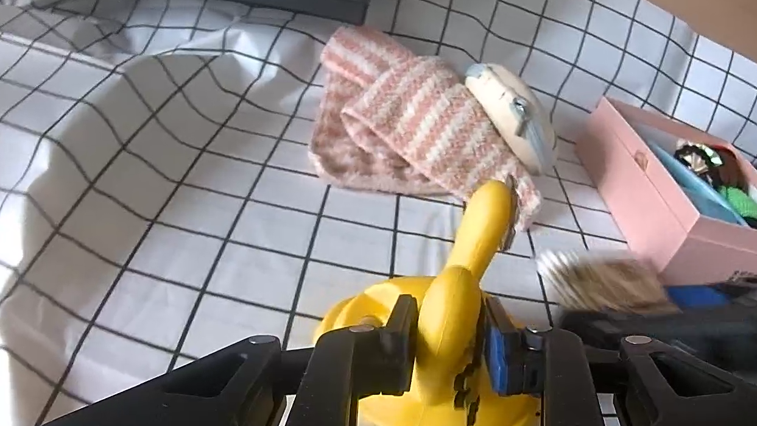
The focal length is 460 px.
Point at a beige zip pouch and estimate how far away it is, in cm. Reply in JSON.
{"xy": [511, 114], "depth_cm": 31.2}
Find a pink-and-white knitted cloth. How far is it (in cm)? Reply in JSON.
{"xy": [405, 126], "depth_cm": 32.1}
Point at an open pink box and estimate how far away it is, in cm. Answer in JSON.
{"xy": [704, 188], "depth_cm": 37.1}
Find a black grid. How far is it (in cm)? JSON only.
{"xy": [169, 163], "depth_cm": 25.7}
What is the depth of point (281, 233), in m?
0.248
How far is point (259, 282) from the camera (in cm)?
21.6
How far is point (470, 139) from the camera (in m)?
0.318
